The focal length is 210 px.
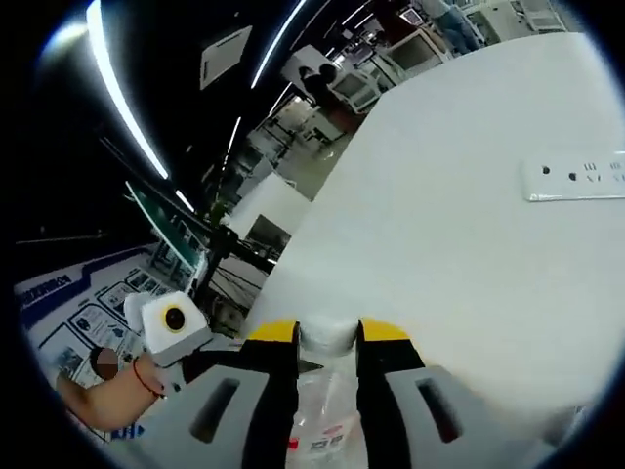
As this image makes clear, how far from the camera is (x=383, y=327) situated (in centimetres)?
9.1

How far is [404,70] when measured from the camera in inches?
52.99

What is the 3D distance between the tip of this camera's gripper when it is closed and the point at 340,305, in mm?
120

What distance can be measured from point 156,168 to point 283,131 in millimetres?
3145

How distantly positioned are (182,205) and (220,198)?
493.4cm

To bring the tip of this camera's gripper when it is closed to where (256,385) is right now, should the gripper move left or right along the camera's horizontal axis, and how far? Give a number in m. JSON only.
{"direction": "left", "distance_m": 0.033}

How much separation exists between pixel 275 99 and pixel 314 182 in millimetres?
2972

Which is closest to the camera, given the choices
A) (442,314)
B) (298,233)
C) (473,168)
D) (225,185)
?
(442,314)

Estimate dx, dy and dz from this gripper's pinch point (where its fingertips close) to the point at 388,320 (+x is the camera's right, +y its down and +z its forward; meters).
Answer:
(0.051, 0.036, 0.050)

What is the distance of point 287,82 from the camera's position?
13.906ft

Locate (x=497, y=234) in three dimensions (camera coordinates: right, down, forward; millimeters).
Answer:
(153, 7, 133)

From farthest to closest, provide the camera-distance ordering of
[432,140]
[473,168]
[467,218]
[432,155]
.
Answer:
1. [432,140]
2. [432,155]
3. [473,168]
4. [467,218]

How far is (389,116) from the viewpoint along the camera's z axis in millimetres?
487

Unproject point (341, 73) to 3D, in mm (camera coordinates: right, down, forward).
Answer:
(207, -1819, 1958)

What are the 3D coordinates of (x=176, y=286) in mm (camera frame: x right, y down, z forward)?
(-3298, 1345, 3597)

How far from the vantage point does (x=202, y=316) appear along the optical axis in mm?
172

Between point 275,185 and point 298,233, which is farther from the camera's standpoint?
point 275,185

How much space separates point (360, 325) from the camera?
0.321 ft

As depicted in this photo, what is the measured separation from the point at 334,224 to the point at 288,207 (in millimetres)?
1577

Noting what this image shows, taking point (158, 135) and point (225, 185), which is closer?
point (158, 135)

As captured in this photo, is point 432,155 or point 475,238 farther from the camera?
point 432,155

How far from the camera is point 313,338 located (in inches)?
3.77

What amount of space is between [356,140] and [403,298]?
498mm

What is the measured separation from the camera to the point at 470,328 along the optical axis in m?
0.113

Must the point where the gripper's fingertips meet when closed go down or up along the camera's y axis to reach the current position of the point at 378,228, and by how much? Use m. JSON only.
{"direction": "up", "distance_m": 0.053}

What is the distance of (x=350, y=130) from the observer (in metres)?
3.223

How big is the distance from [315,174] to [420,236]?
3.396 meters
